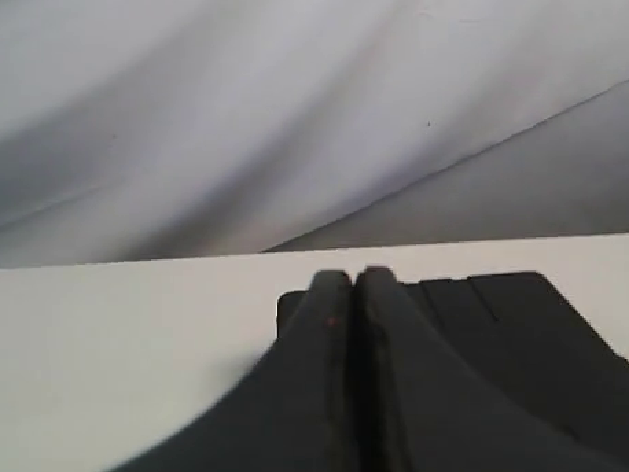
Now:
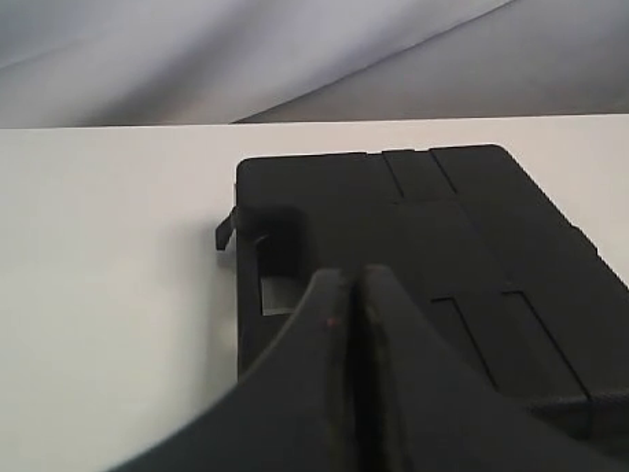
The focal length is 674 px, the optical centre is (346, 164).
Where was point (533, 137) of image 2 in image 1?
[571, 263]
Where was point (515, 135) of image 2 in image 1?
[551, 260]
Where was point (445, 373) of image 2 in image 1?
on the gripper
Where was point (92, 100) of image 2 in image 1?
[136, 232]
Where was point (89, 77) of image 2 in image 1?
[134, 210]
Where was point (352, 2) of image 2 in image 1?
[383, 130]
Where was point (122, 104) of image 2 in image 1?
[164, 235]
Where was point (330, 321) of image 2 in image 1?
on the gripper
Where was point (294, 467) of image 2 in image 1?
on the gripper
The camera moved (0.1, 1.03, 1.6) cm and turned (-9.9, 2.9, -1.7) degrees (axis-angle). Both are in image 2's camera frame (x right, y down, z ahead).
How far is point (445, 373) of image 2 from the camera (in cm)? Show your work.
Match in image 1: it moves with the camera, so can't triangulate
Estimated depth ≈ 8.1 cm
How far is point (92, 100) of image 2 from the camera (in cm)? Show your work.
Match in image 1: (136, 232)
Lens distortion: small
Without the rotation = (136, 232) rotated by (9.9, -2.9, 1.7) degrees = (98, 109)
Shift in y = 109 - 100 = 9 px, too small to triangulate
Estimated depth ≈ 96.3 cm
